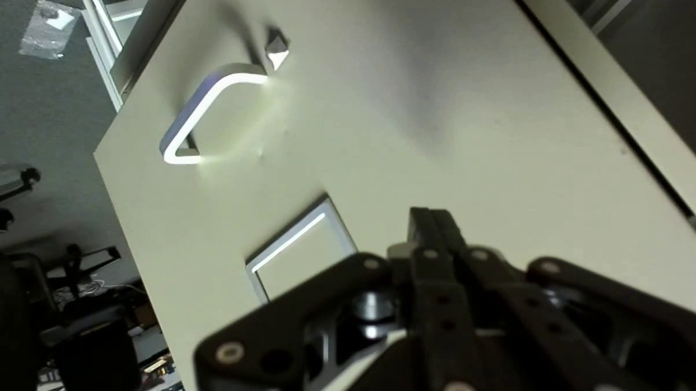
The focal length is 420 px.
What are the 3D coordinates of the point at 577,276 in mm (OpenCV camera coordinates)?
(62, 22, 115)

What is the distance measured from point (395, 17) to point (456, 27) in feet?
0.12

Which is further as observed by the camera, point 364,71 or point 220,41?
point 220,41

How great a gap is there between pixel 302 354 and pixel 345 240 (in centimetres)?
17.9

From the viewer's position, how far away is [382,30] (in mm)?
235

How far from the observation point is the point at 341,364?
11.3 centimetres

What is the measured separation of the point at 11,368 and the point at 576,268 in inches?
82.41

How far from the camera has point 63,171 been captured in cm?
219.6

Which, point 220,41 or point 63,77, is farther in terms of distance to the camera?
point 63,77

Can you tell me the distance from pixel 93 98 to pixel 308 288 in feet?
6.92

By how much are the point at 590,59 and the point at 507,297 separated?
0.537 ft

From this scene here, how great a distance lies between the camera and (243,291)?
340 millimetres

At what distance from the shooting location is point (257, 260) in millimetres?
320

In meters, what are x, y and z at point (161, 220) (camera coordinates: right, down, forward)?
(-0.177, 0.024, 0.402)

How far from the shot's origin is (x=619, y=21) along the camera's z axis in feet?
3.45

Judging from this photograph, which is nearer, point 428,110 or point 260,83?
point 428,110

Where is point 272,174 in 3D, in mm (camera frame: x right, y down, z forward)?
(-54, -15, 303)

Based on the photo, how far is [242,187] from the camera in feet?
1.06

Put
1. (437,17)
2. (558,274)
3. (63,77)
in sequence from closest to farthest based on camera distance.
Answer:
(558,274)
(437,17)
(63,77)

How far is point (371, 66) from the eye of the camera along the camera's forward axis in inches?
9.50

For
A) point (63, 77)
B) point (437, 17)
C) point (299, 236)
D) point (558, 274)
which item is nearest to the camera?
point (558, 274)

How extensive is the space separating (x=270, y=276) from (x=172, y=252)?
0.443 feet

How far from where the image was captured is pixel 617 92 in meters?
0.20
